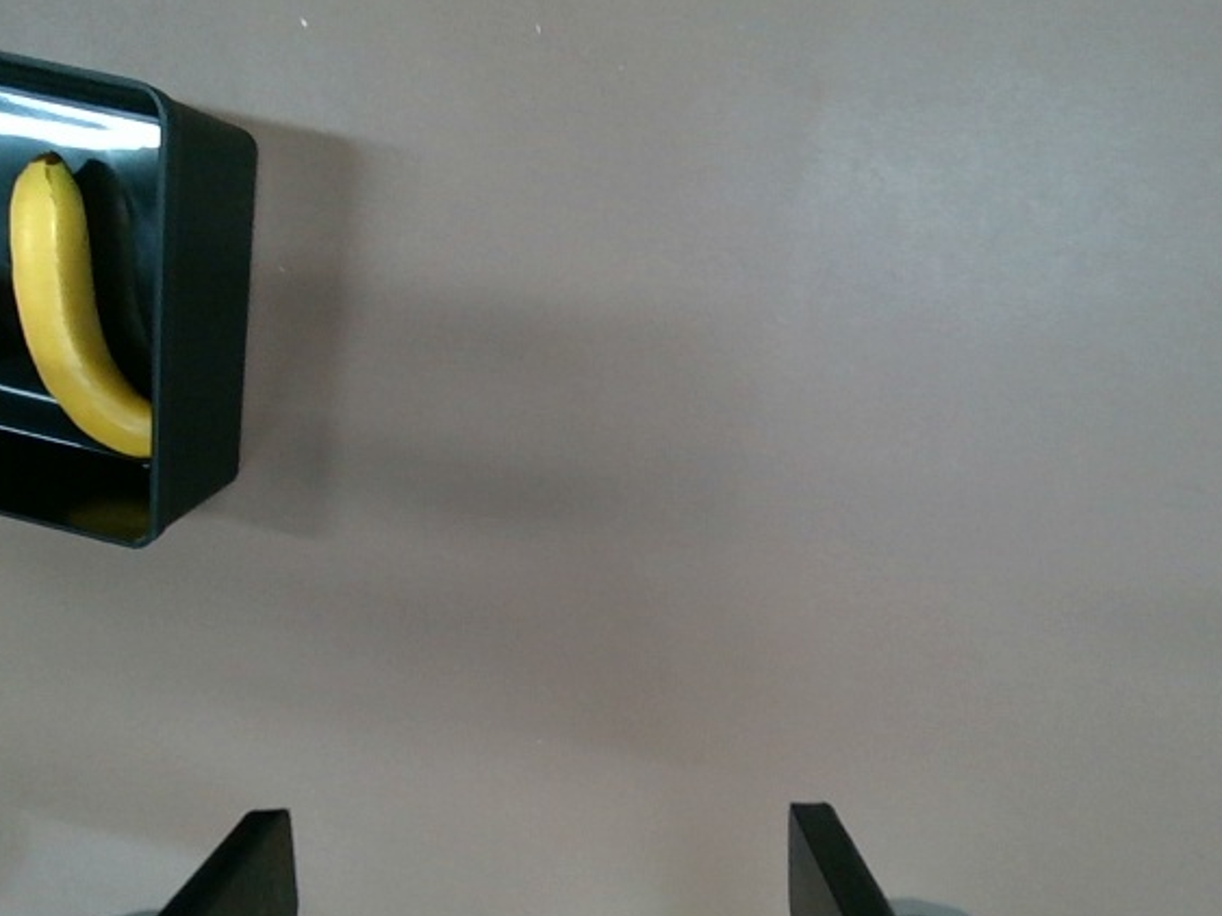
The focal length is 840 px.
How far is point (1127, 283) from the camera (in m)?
0.442
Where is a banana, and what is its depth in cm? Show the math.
Pixel: (51, 242)
Edge pixels: (21, 171), (112, 448)
Size in pixels = √((112 - 21)² + (448 - 171)²) = 292 px
True size ≈ 16.6 cm
Depth = focal length · true size / size in pixels = 840 · 16.6 / 292 = 47.8 cm
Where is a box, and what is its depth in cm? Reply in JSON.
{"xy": [166, 174], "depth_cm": 40.7}
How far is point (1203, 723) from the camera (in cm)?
50.8
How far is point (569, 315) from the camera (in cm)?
49.4
